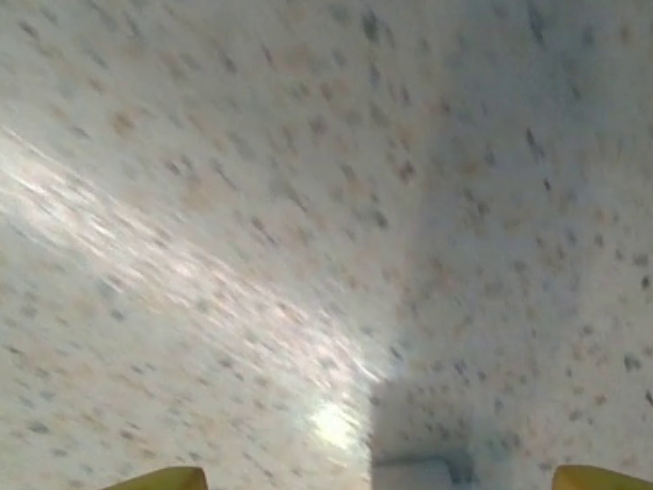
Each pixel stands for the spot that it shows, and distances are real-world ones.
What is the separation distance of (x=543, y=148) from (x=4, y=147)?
108mm

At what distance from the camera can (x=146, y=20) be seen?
131mm

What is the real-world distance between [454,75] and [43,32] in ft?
0.25

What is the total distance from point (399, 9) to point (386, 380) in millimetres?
82

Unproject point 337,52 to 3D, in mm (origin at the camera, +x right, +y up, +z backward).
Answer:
(2, 36, -132)

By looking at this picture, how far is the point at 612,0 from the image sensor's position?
12.7 cm

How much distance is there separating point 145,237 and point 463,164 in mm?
68

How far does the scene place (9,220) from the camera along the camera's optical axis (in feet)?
0.48

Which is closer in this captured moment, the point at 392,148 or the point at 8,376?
the point at 392,148

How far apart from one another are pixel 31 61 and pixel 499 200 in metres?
0.10

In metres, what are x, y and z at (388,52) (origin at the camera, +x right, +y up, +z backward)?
(0.012, 0.037, -0.132)

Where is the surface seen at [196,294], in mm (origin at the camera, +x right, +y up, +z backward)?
(-28, -11, -153)

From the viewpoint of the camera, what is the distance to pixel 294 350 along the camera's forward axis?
15.9 cm

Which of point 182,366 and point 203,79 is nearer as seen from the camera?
point 203,79

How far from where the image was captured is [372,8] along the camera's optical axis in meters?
0.13

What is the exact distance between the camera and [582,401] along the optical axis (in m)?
0.16

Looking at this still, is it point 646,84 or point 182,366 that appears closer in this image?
point 646,84

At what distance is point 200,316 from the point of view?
0.16 metres

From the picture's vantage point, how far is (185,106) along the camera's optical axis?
0.14 meters

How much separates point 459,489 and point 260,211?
8.5 cm

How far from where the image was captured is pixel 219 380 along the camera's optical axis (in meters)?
0.16
